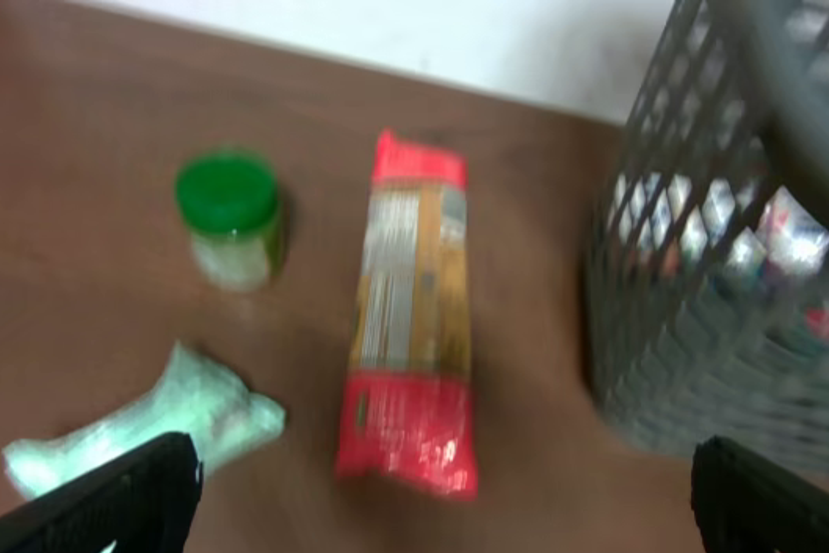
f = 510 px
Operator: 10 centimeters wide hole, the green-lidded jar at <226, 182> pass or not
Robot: Yes.
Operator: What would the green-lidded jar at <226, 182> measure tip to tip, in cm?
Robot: 10.3 centimeters.
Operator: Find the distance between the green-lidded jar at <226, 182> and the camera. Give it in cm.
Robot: 34.8 centimeters.
